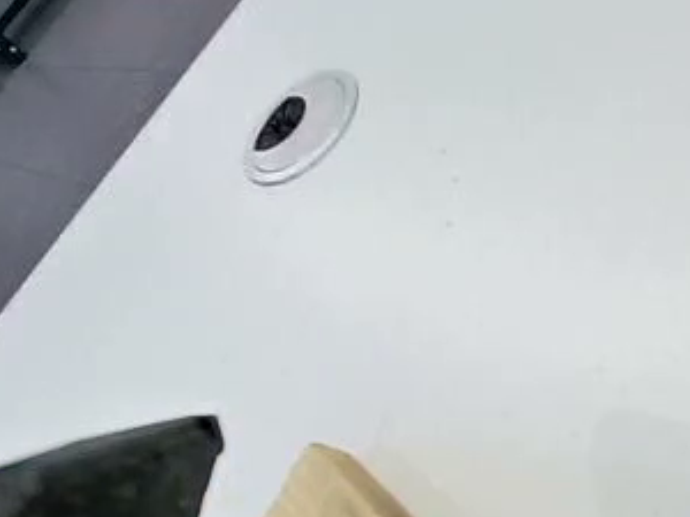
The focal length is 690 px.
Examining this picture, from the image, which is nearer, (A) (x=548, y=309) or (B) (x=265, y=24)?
(A) (x=548, y=309)

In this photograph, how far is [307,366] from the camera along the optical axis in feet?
0.79

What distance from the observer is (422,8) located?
334 mm

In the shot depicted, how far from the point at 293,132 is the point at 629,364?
8.33 inches

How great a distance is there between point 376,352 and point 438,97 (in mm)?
114

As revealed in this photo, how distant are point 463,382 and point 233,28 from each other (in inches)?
11.79

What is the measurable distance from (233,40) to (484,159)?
8.69 inches

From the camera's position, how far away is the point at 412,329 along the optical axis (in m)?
0.22

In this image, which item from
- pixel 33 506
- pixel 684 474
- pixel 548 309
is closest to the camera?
pixel 33 506

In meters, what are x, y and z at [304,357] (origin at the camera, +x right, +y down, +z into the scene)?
(-0.014, 0.034, 0.245)

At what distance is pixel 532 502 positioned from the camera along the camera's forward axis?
15.7 centimetres

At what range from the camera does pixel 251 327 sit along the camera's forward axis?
0.28m

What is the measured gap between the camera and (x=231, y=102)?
1.272 ft

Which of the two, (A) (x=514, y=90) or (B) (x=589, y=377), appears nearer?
(B) (x=589, y=377)

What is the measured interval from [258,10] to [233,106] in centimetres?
7.4

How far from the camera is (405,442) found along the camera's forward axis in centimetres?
19.4

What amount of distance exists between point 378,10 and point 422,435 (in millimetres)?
230

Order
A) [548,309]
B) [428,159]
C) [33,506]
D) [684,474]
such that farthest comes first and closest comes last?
[428,159], [548,309], [684,474], [33,506]

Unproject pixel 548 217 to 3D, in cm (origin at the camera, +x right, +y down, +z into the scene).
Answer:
(6.2, -1.3, 21.2)

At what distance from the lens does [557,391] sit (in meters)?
0.17

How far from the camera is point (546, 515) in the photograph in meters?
0.15

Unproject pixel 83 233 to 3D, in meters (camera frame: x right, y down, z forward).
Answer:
(-0.133, -0.010, 0.399)

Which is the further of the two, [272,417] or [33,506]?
[272,417]
